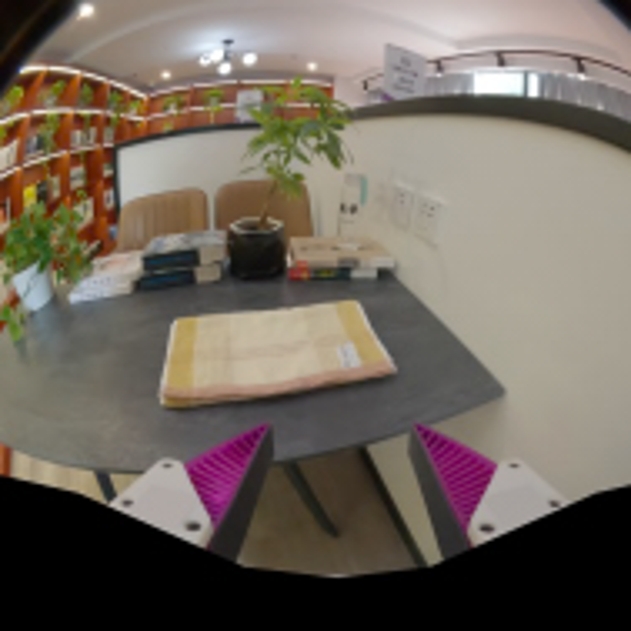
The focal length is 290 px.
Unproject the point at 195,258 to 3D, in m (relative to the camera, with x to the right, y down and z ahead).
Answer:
(-0.273, -0.126, 0.613)

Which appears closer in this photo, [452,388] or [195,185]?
[452,388]

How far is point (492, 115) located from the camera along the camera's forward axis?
12.23 inches

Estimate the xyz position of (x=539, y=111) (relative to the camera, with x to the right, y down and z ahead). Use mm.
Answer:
(295, -279, 222)

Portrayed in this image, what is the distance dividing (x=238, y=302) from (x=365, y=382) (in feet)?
1.015

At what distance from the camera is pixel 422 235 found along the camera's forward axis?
0.570 metres

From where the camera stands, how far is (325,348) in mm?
441

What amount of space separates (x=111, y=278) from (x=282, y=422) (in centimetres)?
55.1

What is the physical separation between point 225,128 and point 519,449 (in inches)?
71.30

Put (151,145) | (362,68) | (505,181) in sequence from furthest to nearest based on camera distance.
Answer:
(362,68) → (151,145) → (505,181)

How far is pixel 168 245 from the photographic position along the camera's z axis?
62.1cm

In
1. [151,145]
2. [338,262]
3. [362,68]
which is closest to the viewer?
[338,262]

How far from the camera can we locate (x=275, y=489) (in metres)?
0.973

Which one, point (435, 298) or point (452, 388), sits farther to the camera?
point (435, 298)

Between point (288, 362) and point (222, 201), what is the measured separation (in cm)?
91.0

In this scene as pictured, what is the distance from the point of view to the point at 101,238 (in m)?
2.827

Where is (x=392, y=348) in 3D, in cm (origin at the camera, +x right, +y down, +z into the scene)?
(12.7, 5.6, 47.2)

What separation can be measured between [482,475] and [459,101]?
1.816 feet

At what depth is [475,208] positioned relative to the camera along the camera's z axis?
0.409 metres

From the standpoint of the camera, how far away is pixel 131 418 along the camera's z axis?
0.321 m

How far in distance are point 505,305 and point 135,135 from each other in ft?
16.507

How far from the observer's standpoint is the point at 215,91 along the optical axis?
3390 mm

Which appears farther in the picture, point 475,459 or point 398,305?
point 398,305
